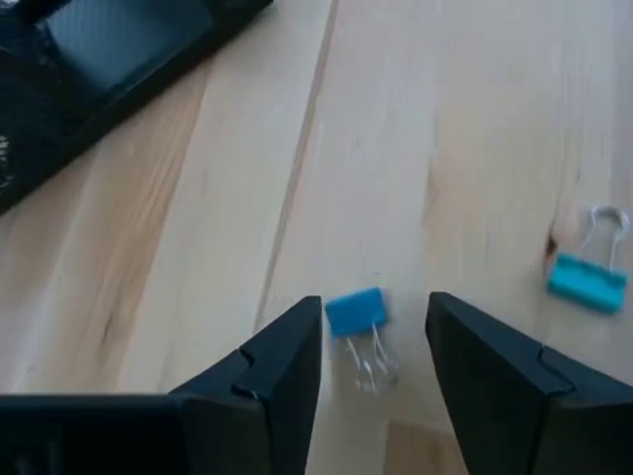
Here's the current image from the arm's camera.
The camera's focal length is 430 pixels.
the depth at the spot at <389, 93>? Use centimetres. 13 cm
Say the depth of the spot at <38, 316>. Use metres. 0.15 m
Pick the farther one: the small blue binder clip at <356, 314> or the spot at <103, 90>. The spot at <103, 90>
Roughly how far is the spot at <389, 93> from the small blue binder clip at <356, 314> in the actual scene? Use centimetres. 7 cm
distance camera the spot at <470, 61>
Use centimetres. 12 cm
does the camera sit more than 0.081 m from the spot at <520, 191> Yes
